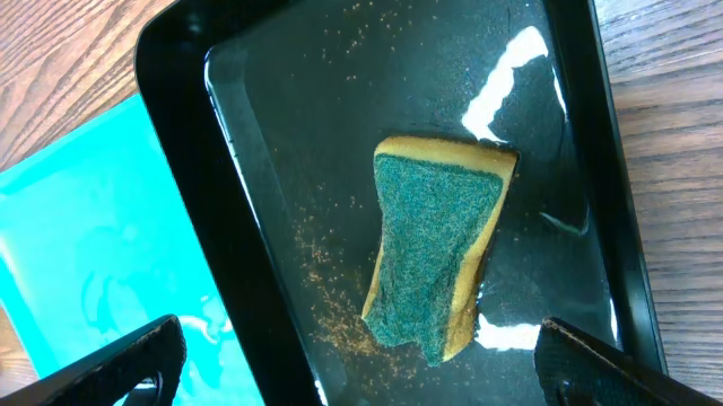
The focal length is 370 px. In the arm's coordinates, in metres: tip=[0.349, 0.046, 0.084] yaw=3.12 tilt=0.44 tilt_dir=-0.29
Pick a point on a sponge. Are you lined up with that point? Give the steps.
Sponge: at (443, 178)
Going straight down, the gripper lands at: (421, 246)
Gap right in the picture ≈ 0.006 m
Gap up in the picture ≈ 0.029 m
Picture right, in the arm's axes = (cos(yaw), sin(yaw)) = (cos(3.12), sin(3.12)) = (-1.000, 0.022)
Picture up, in the arm's axes = (-sin(yaw), cos(yaw)) = (-0.022, -1.000)
Move = gap right × picture right + gap up × picture up = 0.006 × (-1.000, 0.022) + 0.029 × (-0.022, -1.000) = (-0.007, -0.029) m
Target = tip + move = (0.349, 0.046) + (-0.007, -0.029) = (0.342, 0.017) m
Distance to move = √((-0.007)² + (-0.029)²) = 0.030 m
Lined up (within 0.02 m)? 0.030 ≥ 0.02, so no
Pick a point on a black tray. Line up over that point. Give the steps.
Black tray: at (242, 84)
Going straight down, the gripper lands at: (421, 246)
Gap right in the picture ≈ -0.111 m
Gap up in the picture ≈ 0.063 m
Picture right, in the arm's axes = (cos(yaw), sin(yaw)) = (cos(3.12), sin(3.12)) = (-1.000, 0.022)
Picture up, in the arm's axes = (-sin(yaw), cos(yaw)) = (-0.022, -1.000)
Move = gap right × picture right + gap up × picture up = -0.111 × (-1.000, 0.022) + 0.063 × (-0.022, -1.000) = (0.110, -0.065) m
Target = tip + move = (0.349, 0.046) + (0.110, -0.065) = (0.459, -0.019) m
Distance to move = √(0.110² + (-0.065)²) = 0.128 m
Lined up before the move (within 0.02 m)? 0.128 ≥ 0.02, so no
